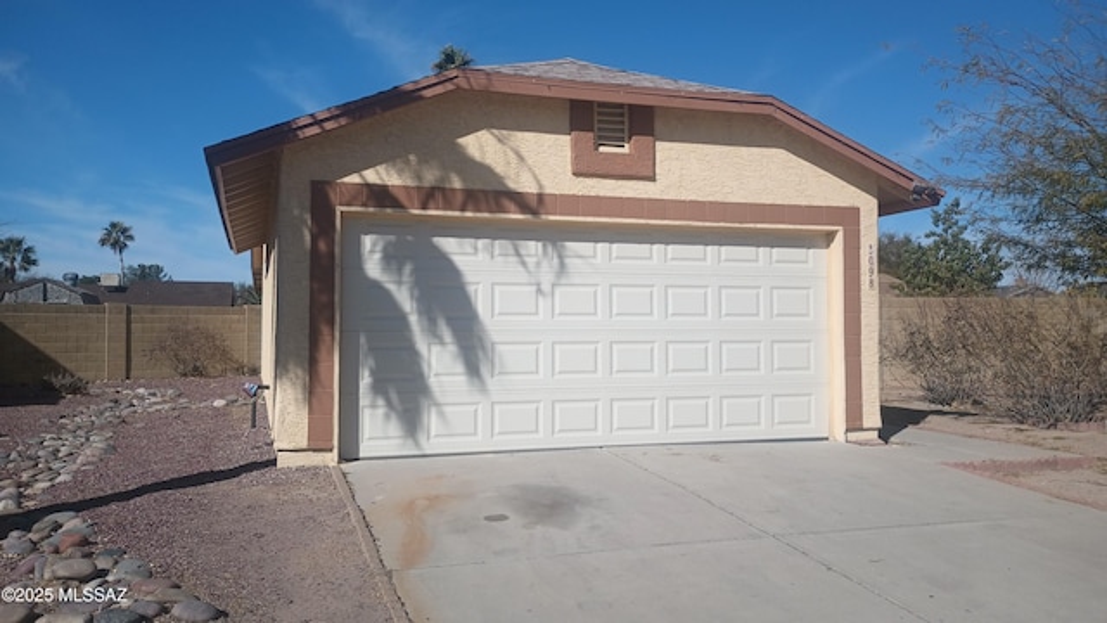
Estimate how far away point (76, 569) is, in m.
5.062
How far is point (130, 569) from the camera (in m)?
5.094
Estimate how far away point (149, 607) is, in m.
4.502
